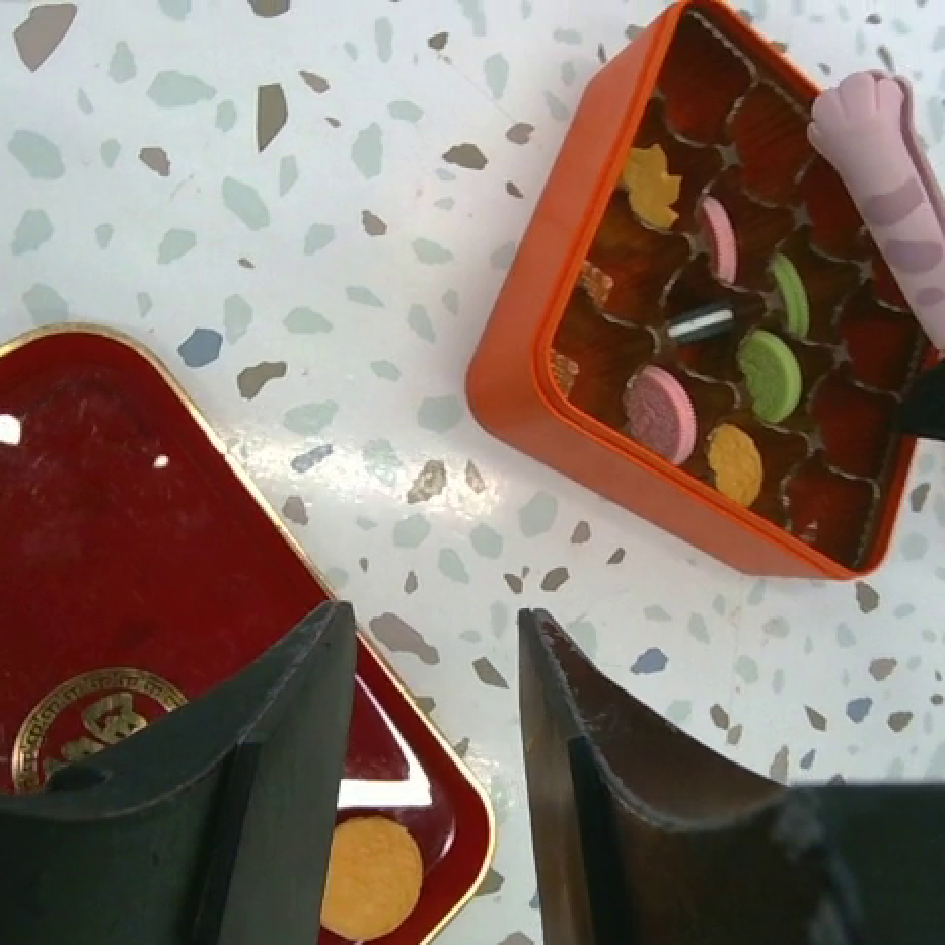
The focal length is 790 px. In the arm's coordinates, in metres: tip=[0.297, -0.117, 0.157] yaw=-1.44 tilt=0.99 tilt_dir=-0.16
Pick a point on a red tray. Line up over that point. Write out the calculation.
Red tray: pixel (49, 556)
Where the gripper would land: (285, 594)
Offset right in the image ≈ -0.075 m
Offset up in the image ≈ 0.012 m
Image right, in the arm's axes = (cos(yaw), sin(yaw)) = (cos(-1.44), sin(-1.44)) = (0.130, -0.991)
Image up, in the arm's axes = (-sin(yaw), cos(yaw)) = (0.991, 0.130)
Move = offset right · image right + offset up · image up = -0.075 · (0.130, -0.991) + 0.012 · (0.991, 0.130) = (0.002, 0.076) m
Target = tip + move = (0.297, -0.117) + (0.002, 0.076) = (0.299, -0.041) m
Length of the move = √(0.002² + 0.076²) = 0.076 m
Lined up already (within 0.02 m)? 0.076 ≥ 0.02, so no
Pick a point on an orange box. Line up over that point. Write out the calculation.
Orange box: pixel (702, 90)
Where the gripper would land: (285, 594)
Offset right in the image ≈ 0.155 m
Offset up in the image ≈ 0.206 m
Image right, in the arm's axes = (cos(yaw), sin(yaw)) = (cos(-1.44), sin(-1.44)) = (0.130, -0.991)
Image up, in the arm's axes = (-sin(yaw), cos(yaw)) = (0.991, 0.130)
Move = offset right · image right + offset up · image up = 0.155 · (0.130, -0.991) + 0.206 · (0.991, 0.130) = (0.224, -0.127) m
Target = tip + move = (0.297, -0.117) + (0.224, -0.127) = (0.521, -0.244) m
Length of the move = √(0.224² + (-0.127)²) = 0.257 m
Lined up already (within 0.02 m)? 0.257 ≥ 0.02, so no
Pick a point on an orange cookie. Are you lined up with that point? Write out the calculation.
Orange cookie: pixel (374, 870)
Where the gripper would land: (285, 594)
Offset right in the image ≈ 0.033 m
Offset up in the image ≈ -0.097 m
Image right, in the arm's axes = (cos(yaw), sin(yaw)) = (cos(-1.44), sin(-1.44)) = (0.130, -0.991)
Image up, in the arm's axes = (-sin(yaw), cos(yaw)) = (0.991, 0.130)
Move = offset right · image right + offset up · image up = 0.033 · (0.130, -0.991) + (-0.097) · (0.991, 0.130) = (-0.092, -0.045) m
Target = tip + move = (0.297, -0.117) + (-0.092, -0.045) = (0.205, -0.162) m
Length of the move = √((-0.092)² + (-0.045)²) = 0.102 m
Lined up (within 0.02 m)? 0.102 ≥ 0.02, so no
